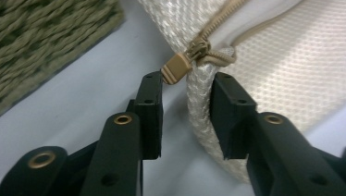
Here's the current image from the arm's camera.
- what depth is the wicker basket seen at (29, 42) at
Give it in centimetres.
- 9.6 centimetres
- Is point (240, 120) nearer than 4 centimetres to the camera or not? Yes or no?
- No
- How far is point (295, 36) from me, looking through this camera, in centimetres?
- 13.2 centimetres
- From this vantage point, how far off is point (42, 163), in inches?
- 2.1 inches
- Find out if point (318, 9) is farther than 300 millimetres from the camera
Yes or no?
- No
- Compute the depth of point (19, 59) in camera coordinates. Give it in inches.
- 3.9 inches
